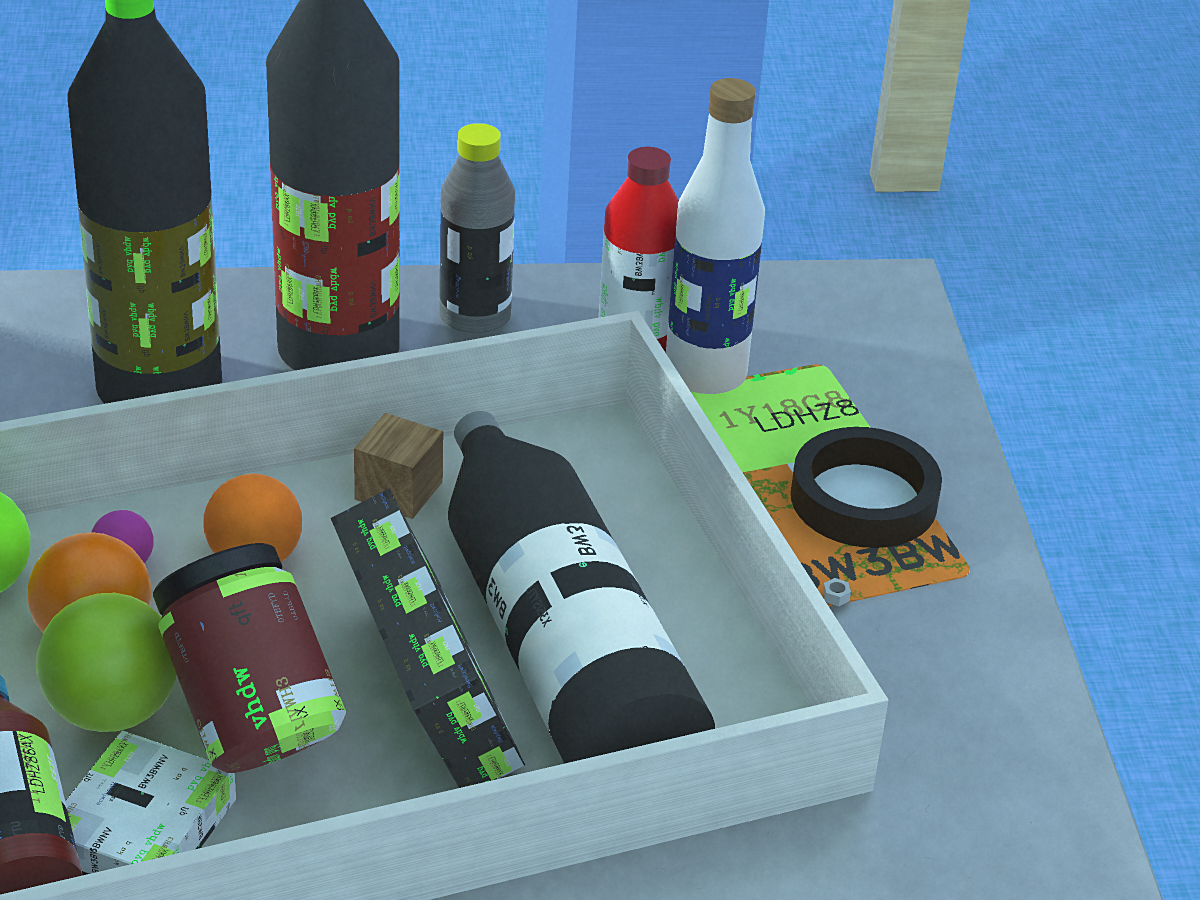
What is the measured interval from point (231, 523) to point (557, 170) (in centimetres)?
151.4

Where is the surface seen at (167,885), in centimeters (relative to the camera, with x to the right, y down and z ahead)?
(-22.7, 22.8, 128.0)

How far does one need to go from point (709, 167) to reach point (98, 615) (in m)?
0.524

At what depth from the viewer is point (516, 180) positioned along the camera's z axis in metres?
3.505

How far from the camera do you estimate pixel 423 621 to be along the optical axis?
140.3 centimetres

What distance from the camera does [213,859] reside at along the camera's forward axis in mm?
1280

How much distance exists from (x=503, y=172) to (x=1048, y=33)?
2.389m

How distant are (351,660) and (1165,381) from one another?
1.932 metres

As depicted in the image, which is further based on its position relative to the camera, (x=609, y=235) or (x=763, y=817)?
(x=609, y=235)

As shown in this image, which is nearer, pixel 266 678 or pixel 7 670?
pixel 266 678

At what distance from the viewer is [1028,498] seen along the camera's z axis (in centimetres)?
299.7

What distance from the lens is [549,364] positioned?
167.6 cm

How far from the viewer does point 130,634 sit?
138.5cm

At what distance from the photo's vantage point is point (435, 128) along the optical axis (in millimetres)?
3605

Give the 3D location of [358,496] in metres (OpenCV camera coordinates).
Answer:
(-0.160, 0.031, 1.621)

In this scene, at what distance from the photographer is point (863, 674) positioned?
4.635 feet

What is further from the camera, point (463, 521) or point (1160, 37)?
point (1160, 37)
